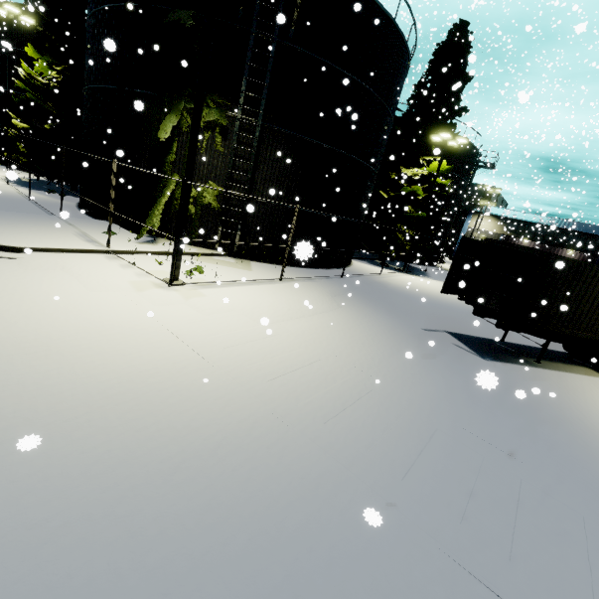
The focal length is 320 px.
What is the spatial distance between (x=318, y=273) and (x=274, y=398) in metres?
11.3

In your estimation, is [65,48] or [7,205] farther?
[65,48]

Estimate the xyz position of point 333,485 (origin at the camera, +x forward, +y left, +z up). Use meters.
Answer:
(4.29, -0.45, -2.48)

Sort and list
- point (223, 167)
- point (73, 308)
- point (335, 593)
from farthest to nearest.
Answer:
point (223, 167) > point (73, 308) > point (335, 593)

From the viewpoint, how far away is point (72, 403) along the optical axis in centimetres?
449

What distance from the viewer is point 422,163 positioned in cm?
2549

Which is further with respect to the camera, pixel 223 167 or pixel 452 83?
pixel 452 83

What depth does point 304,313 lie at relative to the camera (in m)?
10.4

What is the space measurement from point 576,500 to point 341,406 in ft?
13.0

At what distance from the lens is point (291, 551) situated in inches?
133

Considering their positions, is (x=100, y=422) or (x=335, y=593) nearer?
(x=335, y=593)

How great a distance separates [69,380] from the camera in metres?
4.89

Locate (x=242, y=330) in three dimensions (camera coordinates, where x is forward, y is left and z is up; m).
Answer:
(8.14, 1.45, -0.79)

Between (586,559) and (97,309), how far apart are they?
9458mm

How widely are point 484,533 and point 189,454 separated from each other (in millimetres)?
3948

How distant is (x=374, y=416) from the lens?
6.01m

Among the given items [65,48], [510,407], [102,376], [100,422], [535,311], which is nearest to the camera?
[100,422]

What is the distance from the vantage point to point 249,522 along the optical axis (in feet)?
11.7

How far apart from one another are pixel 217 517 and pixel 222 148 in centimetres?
1368

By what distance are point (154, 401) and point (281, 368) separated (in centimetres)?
267

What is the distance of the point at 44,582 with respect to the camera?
2642mm

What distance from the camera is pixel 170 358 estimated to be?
20.2 feet

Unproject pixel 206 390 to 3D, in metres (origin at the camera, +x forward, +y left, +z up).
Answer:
(5.50, 1.61, -1.58)
